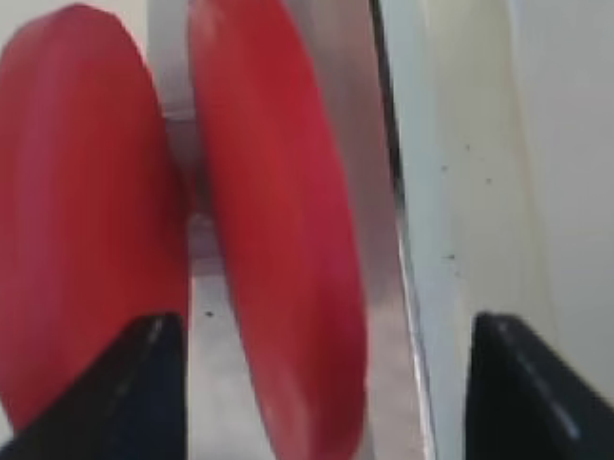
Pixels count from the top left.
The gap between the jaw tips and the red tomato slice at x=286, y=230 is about 0.7in.
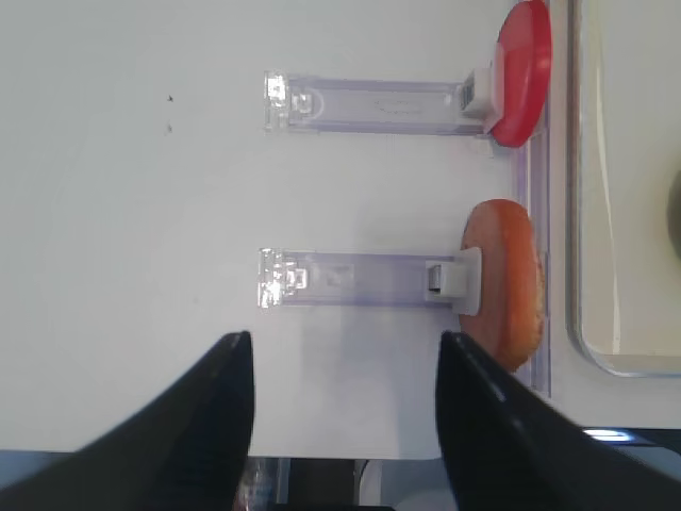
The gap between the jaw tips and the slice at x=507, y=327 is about 6.0in.
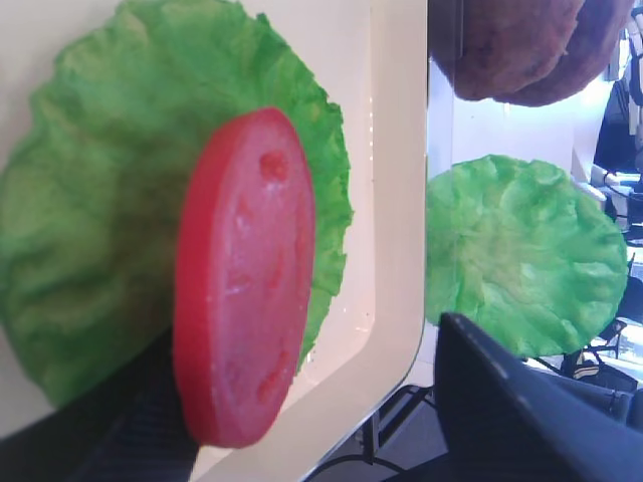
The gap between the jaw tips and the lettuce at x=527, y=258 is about 7.3in.
